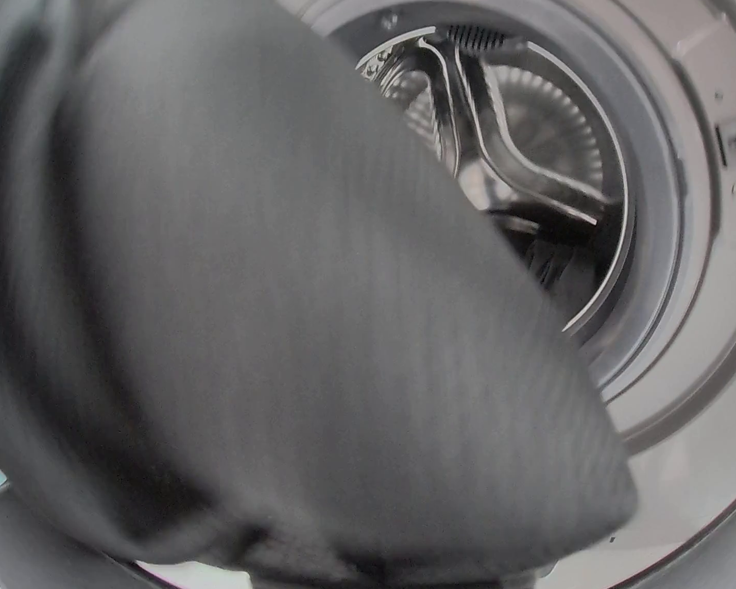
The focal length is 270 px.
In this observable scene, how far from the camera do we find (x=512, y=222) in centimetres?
35.2

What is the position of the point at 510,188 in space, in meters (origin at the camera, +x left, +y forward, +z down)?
(-0.206, 0.337, -0.151)

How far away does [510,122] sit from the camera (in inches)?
11.88

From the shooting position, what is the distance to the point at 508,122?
30.3 centimetres

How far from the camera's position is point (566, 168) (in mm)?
289

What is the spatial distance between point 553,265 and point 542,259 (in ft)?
0.05

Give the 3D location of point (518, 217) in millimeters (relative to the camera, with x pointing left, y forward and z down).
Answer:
(-223, 350, -111)

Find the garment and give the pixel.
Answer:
(231, 289)

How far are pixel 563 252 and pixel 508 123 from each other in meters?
0.21

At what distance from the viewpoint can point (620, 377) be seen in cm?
11.8

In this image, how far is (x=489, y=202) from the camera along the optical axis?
36.9cm

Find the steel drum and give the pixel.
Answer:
[530,176]

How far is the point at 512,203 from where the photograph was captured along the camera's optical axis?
1.134 ft

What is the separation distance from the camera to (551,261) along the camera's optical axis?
248 millimetres
